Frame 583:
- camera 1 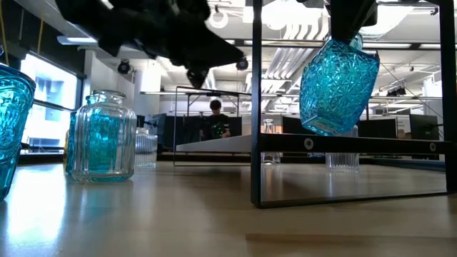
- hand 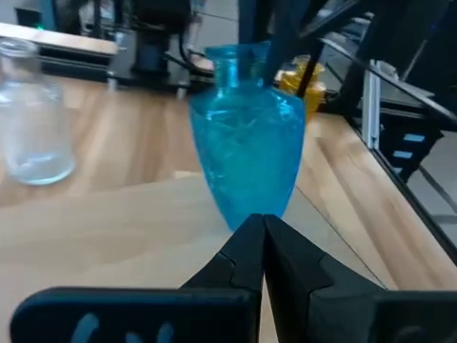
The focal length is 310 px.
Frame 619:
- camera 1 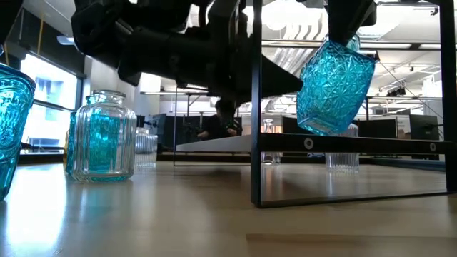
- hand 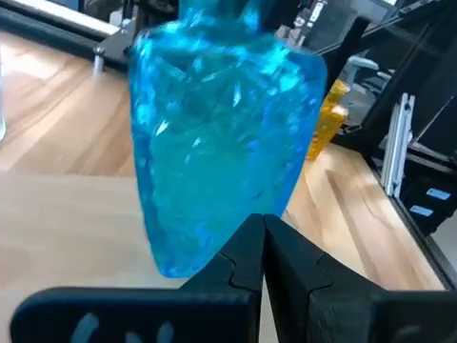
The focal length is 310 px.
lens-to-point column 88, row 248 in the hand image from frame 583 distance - 22 cm
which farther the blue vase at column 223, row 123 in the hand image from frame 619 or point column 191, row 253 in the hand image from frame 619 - point column 191, row 253 in the hand image from frame 619
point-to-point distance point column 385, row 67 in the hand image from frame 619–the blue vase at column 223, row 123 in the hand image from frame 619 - 43 cm
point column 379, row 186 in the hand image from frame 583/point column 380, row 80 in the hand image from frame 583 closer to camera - point column 379, row 186 in the hand image from frame 583
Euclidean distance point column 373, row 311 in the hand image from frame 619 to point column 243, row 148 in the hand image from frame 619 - 8 cm
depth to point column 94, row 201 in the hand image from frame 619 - 18 cm
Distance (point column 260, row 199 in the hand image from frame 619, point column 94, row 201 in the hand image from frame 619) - 11 cm
